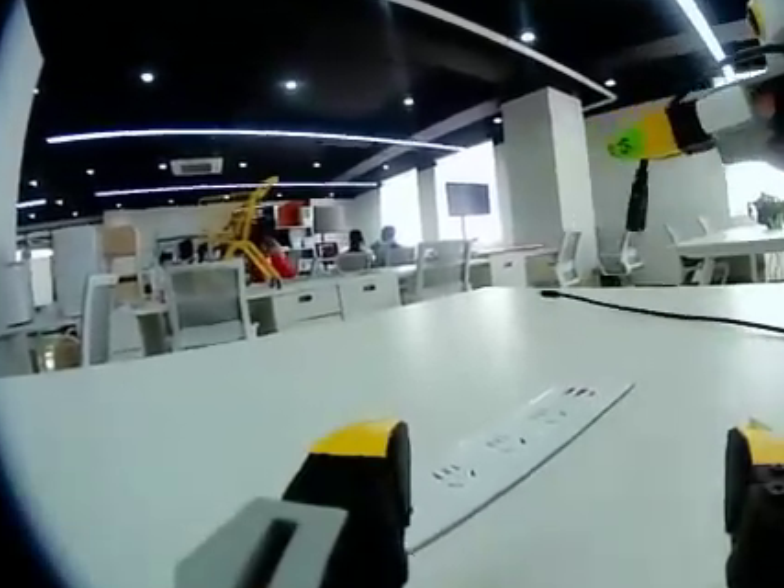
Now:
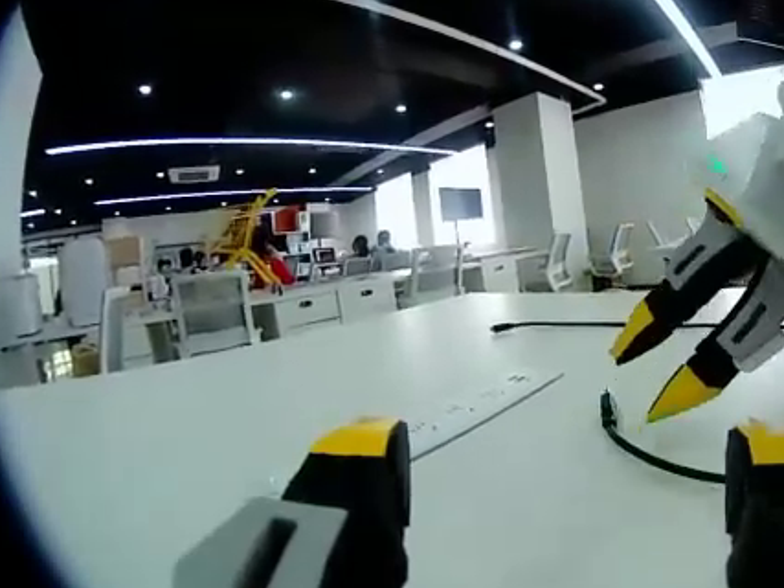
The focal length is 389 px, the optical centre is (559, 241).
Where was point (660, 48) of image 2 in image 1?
[673, 44]
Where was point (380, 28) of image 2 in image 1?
[390, 17]
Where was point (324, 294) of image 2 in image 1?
[324, 289]
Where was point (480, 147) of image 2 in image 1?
[487, 144]
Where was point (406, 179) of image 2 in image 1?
[412, 174]
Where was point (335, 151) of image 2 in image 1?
[340, 145]
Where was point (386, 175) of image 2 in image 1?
[391, 171]
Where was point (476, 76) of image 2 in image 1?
[486, 70]
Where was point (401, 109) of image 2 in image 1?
[408, 102]
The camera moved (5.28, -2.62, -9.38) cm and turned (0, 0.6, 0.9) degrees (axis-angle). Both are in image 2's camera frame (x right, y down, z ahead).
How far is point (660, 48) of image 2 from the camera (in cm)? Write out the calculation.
In image 1: (673, 44)
Lens distortion: too large to triangulate
Depth ≈ 387.1 cm
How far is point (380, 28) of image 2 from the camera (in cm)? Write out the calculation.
In image 1: (390, 17)
Lens distortion: too large to triangulate
Depth ≈ 280.8 cm
